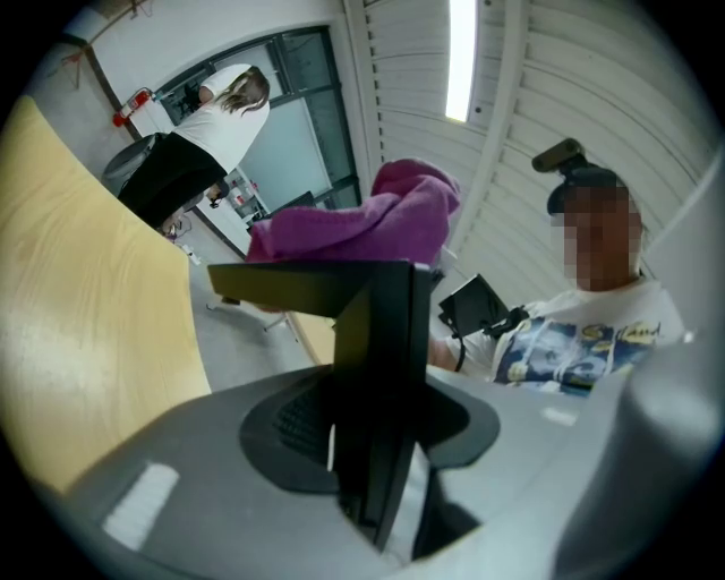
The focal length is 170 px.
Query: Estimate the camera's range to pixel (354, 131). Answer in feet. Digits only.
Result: 7.0
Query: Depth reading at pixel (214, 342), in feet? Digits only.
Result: 3.3
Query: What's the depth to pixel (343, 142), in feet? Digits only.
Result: 7.6
